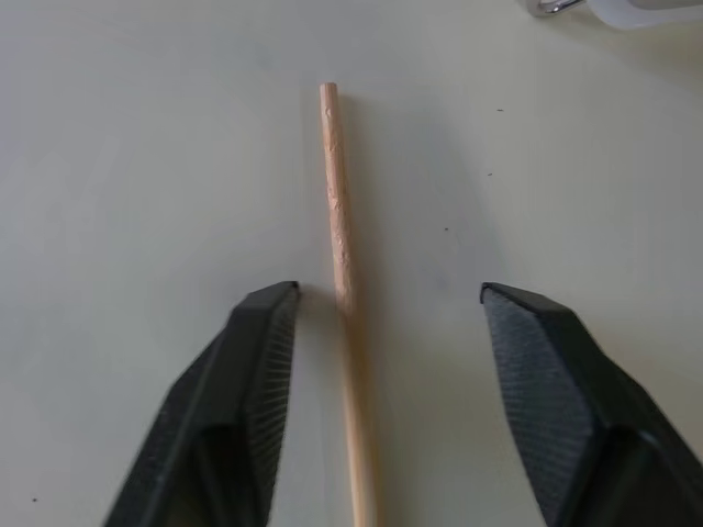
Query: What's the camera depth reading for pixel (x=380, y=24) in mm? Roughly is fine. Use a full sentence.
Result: Pixel (x=380, y=24) lies at roughly 116 millimetres from the camera.
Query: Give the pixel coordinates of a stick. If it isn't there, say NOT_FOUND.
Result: (x=341, y=253)
